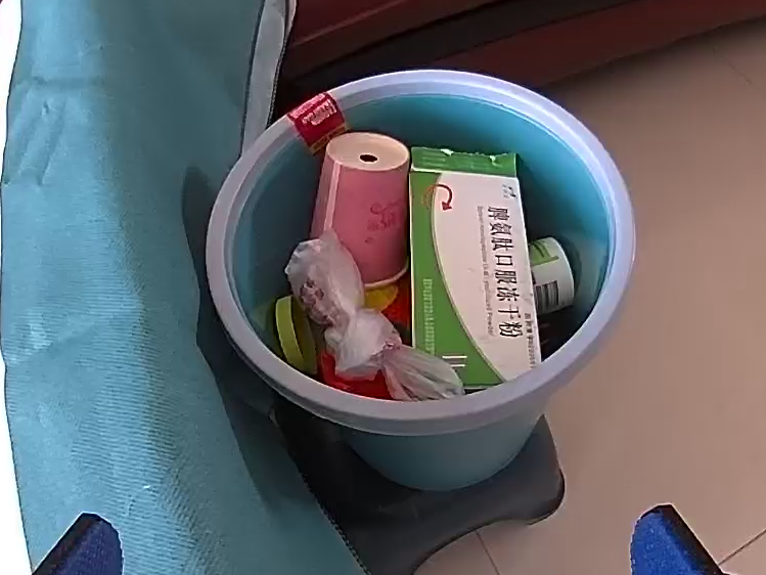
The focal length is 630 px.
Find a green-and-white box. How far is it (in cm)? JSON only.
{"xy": [474, 317], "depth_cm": 34.6}
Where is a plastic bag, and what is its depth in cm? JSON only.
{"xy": [365, 345], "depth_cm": 33.8}
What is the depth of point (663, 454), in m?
0.661
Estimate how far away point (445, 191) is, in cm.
37.9
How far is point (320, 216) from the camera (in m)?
0.397
